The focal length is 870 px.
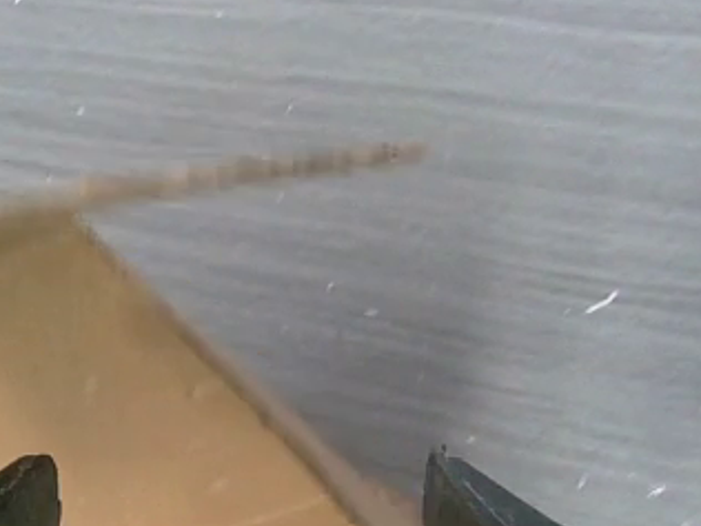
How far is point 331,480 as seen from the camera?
0.347 meters

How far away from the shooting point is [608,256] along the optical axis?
0.348m

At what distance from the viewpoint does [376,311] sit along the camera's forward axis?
0.362 meters

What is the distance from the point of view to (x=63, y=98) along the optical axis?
42.0 cm

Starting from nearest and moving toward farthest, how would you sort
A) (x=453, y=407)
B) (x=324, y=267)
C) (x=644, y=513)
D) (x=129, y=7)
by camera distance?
(x=644, y=513) → (x=453, y=407) → (x=324, y=267) → (x=129, y=7)

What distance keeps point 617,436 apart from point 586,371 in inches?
1.04

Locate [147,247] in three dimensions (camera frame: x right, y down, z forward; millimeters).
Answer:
(-92, -7, 391)

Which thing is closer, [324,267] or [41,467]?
[41,467]

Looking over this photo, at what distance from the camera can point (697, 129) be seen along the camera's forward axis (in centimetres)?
35.2

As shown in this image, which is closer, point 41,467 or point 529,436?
point 41,467

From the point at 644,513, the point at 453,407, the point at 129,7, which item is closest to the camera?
the point at 644,513

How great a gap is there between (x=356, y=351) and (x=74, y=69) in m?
0.198

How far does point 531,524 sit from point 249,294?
276 millimetres

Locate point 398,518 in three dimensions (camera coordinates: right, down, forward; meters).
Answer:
(0.019, 0.101, 0.340)

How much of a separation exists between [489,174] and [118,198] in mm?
166

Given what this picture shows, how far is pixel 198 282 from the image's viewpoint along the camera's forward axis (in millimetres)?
382

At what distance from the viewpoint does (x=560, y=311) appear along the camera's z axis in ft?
1.136

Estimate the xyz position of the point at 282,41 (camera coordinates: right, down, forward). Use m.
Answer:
(-0.031, -0.098, 0.400)

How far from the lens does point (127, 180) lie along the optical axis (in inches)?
15.80

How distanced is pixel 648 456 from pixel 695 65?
0.491 ft

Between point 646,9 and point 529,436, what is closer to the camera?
point 529,436

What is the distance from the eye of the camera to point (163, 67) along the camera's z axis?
41.1 centimetres

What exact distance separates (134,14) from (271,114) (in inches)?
3.58
